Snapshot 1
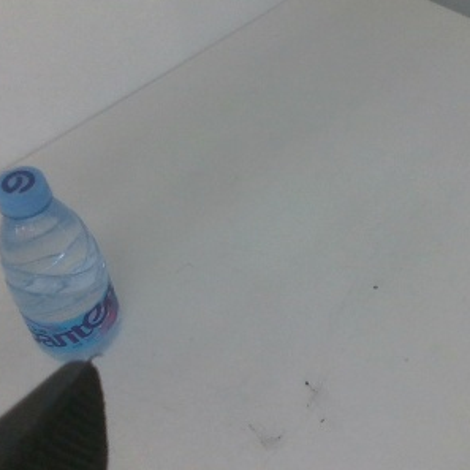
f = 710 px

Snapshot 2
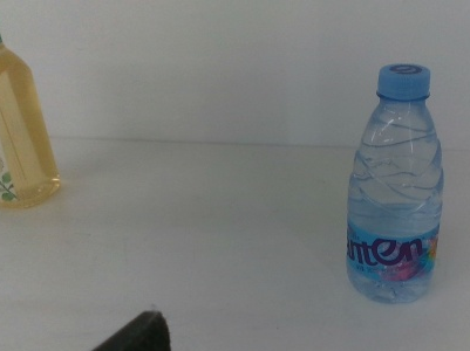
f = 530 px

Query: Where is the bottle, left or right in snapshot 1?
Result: Left.
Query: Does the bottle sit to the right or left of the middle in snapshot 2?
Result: Right.
